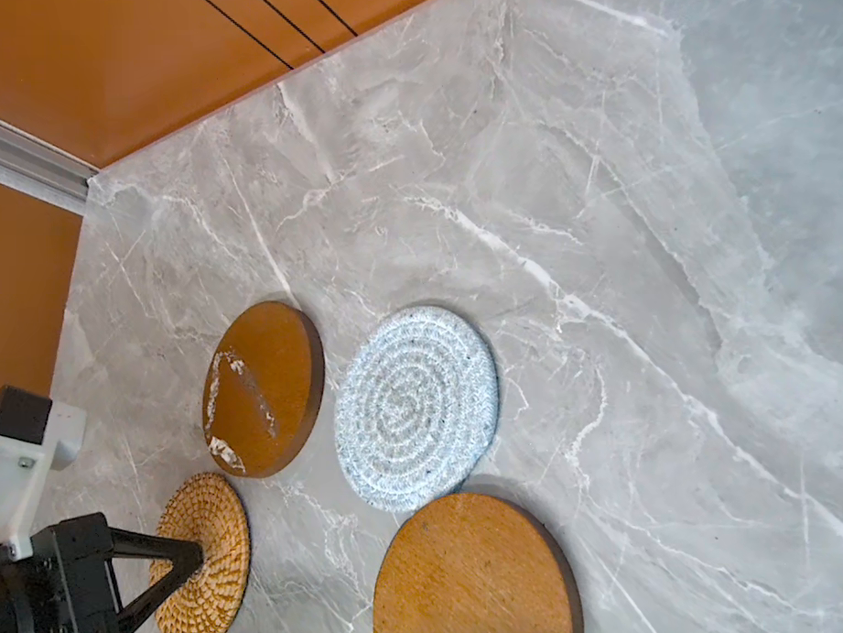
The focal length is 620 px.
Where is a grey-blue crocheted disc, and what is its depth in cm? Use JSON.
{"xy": [421, 383], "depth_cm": 32.7}
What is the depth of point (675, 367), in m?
0.26
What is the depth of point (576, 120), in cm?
31.0
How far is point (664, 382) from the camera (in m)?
0.26
